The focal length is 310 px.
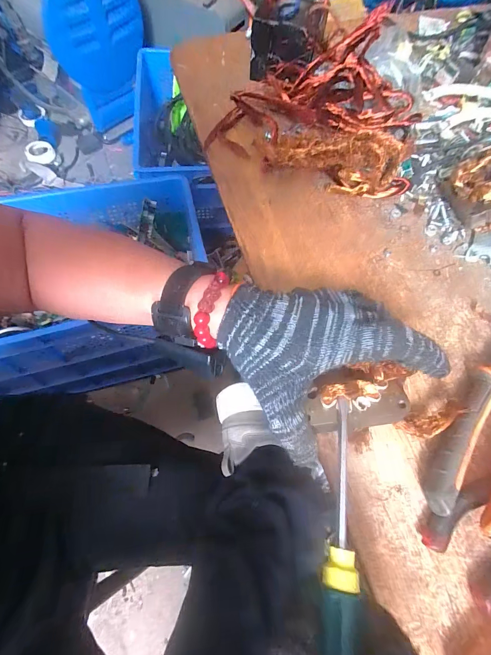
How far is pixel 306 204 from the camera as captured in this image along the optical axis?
35.3 cm

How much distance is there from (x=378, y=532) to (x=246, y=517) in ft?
0.512

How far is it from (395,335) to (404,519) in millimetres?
142

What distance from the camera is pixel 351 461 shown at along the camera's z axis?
248 mm

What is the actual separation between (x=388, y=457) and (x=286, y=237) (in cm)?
22.9

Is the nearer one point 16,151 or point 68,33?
point 68,33

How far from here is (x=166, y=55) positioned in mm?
1039

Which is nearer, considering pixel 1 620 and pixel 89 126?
pixel 1 620

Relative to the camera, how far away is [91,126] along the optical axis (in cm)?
129.2

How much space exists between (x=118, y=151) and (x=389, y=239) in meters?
1.393

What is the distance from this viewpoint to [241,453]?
379mm

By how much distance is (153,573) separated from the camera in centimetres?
75.5

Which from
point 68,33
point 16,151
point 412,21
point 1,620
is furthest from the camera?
point 16,151

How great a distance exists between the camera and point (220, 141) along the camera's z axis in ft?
1.260

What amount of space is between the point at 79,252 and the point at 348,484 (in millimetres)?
300

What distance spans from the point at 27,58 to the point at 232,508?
5.276ft

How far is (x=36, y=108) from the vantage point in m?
1.318

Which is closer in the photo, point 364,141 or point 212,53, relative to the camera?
point 364,141

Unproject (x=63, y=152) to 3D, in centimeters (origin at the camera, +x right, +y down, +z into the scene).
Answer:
(-78.1, -75.0, 133.0)

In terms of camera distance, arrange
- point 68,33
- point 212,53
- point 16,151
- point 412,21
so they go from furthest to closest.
point 16,151
point 68,33
point 412,21
point 212,53

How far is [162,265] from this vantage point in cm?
27.6

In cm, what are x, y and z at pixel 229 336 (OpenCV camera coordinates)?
(-1.2, 0.7, 23.2)

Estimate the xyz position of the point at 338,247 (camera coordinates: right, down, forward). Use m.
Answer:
(0.099, -0.086, 0.330)
